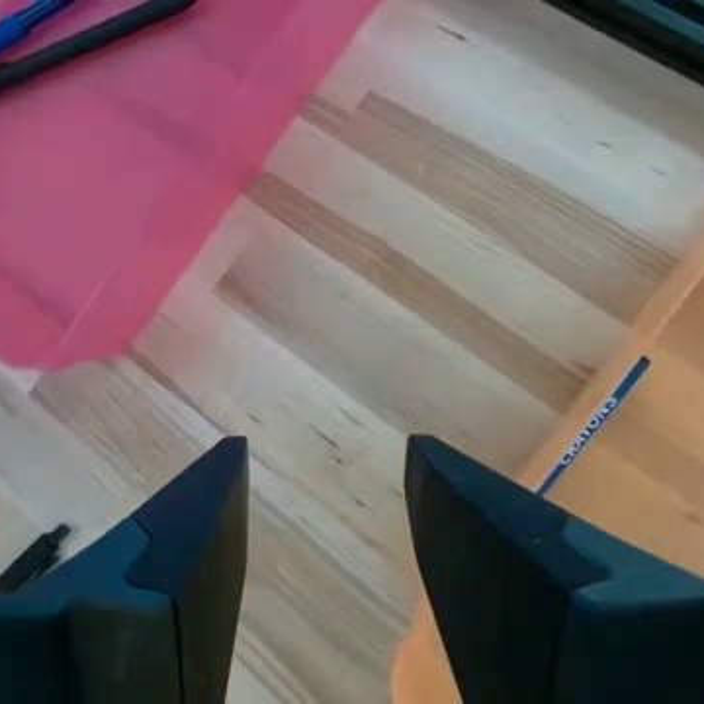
Scanning the gripper right-to-left across the camera view, does it line up with the blue pen at pixel (8, 32) after or before crossing where it is now? -> after
From the wrist camera's view, if the gripper slides left, is it moving toward or away from the blue pen at pixel (8, 32)? -> toward
